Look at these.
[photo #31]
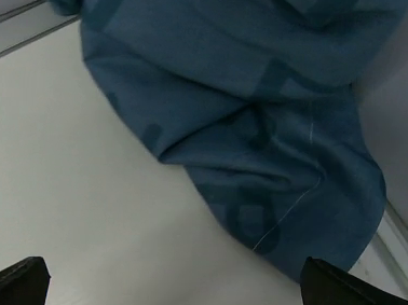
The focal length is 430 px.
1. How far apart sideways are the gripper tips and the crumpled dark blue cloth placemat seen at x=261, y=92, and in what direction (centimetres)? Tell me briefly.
Just about 4.8 cm right.
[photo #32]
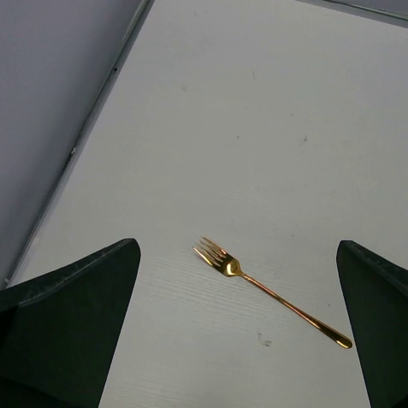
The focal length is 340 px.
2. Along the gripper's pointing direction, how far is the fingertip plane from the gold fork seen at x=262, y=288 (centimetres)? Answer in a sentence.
It's 9.2 cm.
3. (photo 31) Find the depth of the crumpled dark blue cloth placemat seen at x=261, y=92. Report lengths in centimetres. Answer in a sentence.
That's 22.8 cm.
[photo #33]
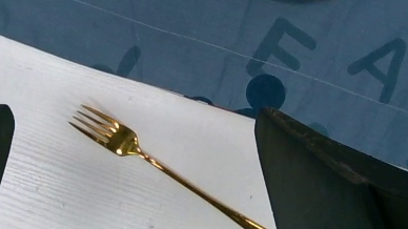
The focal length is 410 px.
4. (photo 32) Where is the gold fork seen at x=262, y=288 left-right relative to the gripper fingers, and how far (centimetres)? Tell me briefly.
Estimate: 2.0 cm right.
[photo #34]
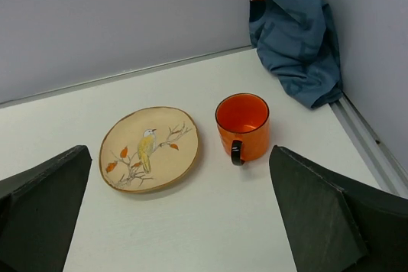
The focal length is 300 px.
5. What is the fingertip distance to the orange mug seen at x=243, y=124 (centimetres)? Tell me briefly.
Around 41.3 cm, I'd say.
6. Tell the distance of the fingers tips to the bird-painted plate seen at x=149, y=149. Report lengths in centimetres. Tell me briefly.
Estimated at 43.4 cm.
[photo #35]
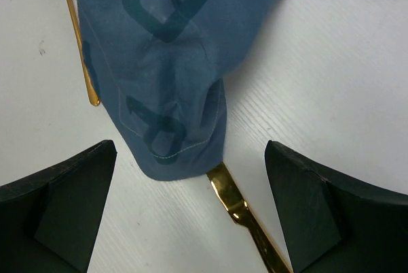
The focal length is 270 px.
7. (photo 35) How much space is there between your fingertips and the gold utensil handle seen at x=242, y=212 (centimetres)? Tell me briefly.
Close to 11.2 cm.
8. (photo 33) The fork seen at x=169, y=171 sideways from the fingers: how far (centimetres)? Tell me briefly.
About 2.2 cm right.
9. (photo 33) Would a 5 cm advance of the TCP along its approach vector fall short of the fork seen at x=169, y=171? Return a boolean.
True
